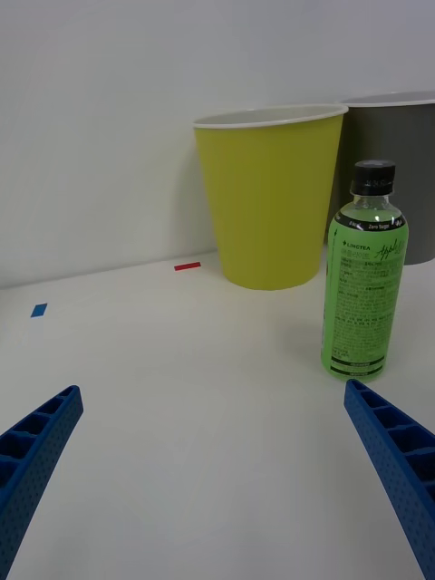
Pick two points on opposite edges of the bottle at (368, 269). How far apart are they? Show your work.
True size ~ 5.9 cm
Edge pixels: (327, 267), (400, 272)
Size in pixels = sqrt((400 - 327)**2 + (272 - 267)**2) = 73 px
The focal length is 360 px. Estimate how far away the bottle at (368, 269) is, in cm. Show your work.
Depth = focal length * true size / size in pixels = 360 * 5.9 / 73 = 29.1 cm
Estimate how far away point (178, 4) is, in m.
0.481
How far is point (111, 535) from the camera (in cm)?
24.6
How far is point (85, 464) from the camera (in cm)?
30.0
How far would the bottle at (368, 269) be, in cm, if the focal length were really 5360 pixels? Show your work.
Depth = focal length * true size / size in pixels = 5360 * 5.9 / 73 = 433.2 cm
